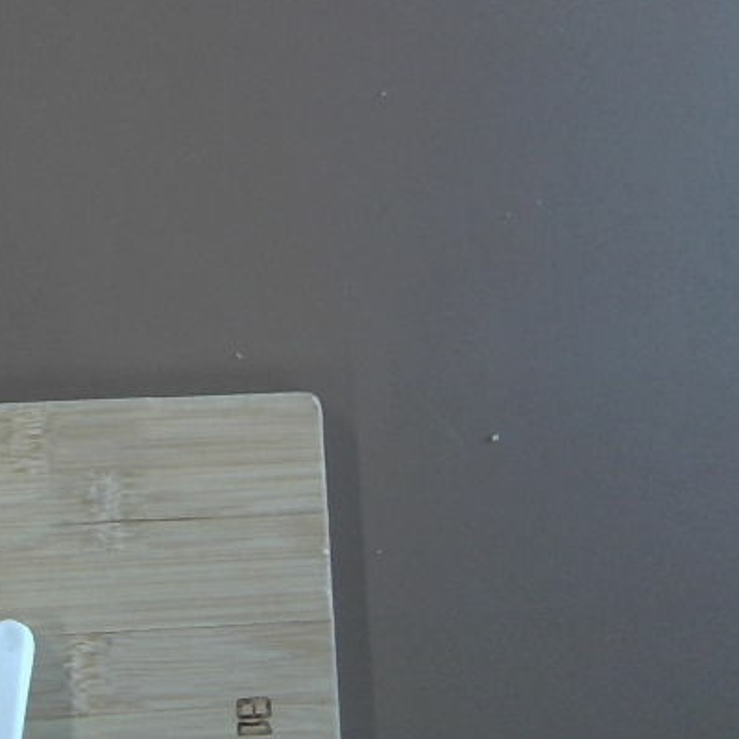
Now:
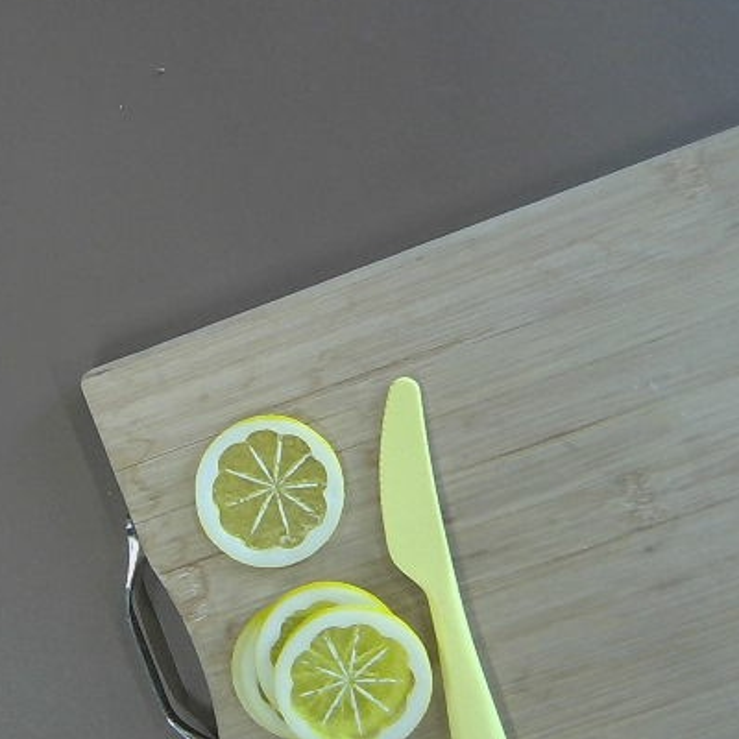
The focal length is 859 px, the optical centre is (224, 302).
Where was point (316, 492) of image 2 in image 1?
out of view
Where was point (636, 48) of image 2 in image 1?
[48, 259]
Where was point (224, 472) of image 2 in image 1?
out of view
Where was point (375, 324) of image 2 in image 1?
out of view
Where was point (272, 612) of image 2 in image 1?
out of view
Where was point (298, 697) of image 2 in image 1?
out of view
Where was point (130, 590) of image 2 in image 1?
out of view
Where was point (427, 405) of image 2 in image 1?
out of view
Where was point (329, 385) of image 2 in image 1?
out of view
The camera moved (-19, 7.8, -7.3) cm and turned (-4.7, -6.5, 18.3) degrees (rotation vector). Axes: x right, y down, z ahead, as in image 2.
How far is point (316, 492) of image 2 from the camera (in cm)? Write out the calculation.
Match in image 1: out of view, so can't triangulate
Estimated depth: about 33.0 cm
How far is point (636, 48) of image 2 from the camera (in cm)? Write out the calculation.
Match in image 1: (48, 259)
Lens distortion: small
With the camera's turn undone = (48, 259) rotated by (4.7, 6.5, -18.3) degrees = (130, 232)
Shift in x = 130 - 636 = -506 px
Pixels from centre = 130 - 224 = -94 px
Depth = (focal length * move right - pixels from centre * move ahead) / shift = (859 * (-19) - (-94) * (-7.3)) / (-506) = (-16321 - 686.2) / (-506) = -17007.2 / (-506) = 33.6 cm
